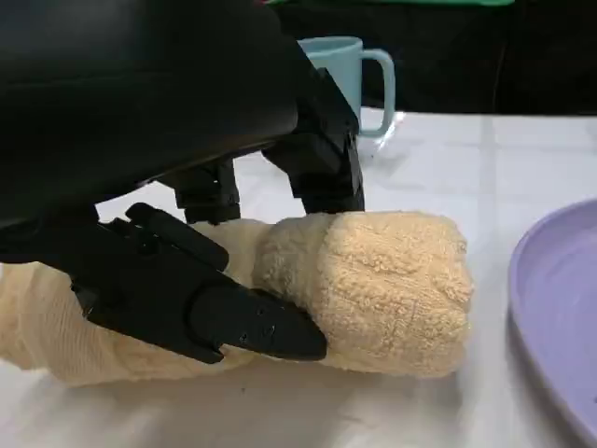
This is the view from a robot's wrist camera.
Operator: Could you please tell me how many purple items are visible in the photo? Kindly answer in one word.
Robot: One
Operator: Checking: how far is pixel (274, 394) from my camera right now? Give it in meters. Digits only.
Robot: 0.156
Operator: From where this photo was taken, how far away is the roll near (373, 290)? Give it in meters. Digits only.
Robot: 0.111
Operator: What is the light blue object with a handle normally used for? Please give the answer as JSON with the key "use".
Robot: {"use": "holding drinks"}
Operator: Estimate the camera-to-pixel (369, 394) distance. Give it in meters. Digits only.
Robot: 0.151
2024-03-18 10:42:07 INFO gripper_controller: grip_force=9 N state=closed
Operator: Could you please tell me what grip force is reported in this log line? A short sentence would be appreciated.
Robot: The reported grip force is 9 N.
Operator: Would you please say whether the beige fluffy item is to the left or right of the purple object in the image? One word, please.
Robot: Left
